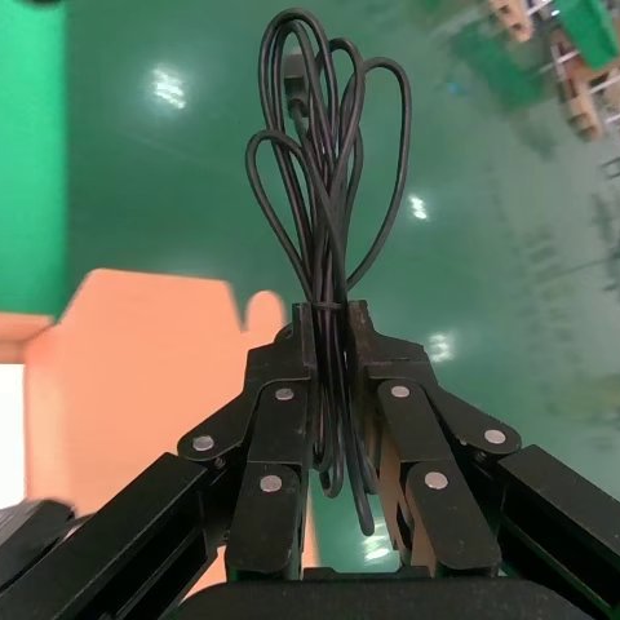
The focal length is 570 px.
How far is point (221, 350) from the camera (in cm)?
49.6
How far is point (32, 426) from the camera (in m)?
0.405
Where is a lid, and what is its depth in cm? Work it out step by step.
Position in the image: (132, 375)
Endpoints: (26, 491), (211, 279)
Span in pixels = sqrt((211 - 26)^2 + (491 - 279)^2) = 281 px
Actual span ≈ 22.1 cm
Depth = focal length * actual span / span in pixels = 570 * 22.1 / 281 = 44.8 cm
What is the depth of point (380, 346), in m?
0.132
